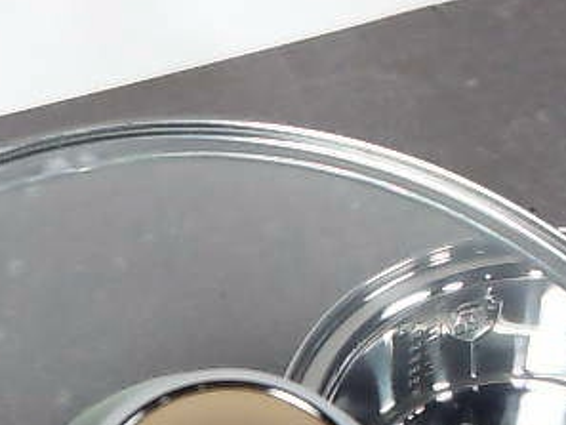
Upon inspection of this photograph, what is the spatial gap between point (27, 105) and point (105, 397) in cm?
52.9

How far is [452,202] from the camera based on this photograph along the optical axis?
0.196 metres

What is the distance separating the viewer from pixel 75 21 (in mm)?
757

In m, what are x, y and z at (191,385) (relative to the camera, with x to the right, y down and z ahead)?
(-0.012, 0.023, 0.114)

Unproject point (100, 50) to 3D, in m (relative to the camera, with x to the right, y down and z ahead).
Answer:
(-0.164, -0.144, 0.780)

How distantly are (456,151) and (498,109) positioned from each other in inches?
2.51

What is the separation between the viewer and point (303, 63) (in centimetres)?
82.3

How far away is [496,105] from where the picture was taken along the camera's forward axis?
74.2 centimetres

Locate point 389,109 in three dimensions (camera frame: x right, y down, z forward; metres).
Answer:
(0.090, -0.087, 0.756)

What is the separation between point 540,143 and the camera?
0.698 metres

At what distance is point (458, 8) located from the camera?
34.26 inches

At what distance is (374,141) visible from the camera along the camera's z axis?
0.722 m

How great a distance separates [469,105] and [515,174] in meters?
0.097

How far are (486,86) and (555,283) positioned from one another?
59.4 centimetres

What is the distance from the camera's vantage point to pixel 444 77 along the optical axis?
78.3 centimetres

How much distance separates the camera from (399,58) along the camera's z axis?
81.5 cm
